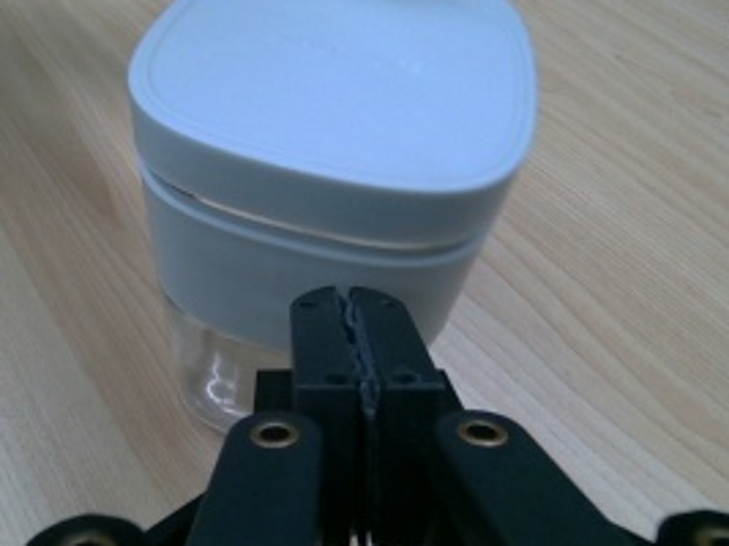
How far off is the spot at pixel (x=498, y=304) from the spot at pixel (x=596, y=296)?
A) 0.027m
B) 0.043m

B

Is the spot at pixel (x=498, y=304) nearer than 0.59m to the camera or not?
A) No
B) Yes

B

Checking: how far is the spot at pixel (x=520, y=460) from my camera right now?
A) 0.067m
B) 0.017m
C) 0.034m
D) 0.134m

A

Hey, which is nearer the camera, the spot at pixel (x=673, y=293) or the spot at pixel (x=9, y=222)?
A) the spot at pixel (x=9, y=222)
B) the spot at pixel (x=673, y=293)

A

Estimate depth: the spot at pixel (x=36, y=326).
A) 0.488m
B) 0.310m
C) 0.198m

C

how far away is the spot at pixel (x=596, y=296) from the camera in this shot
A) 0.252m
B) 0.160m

A

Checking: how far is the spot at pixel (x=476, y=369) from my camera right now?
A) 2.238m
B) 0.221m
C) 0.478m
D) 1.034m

B

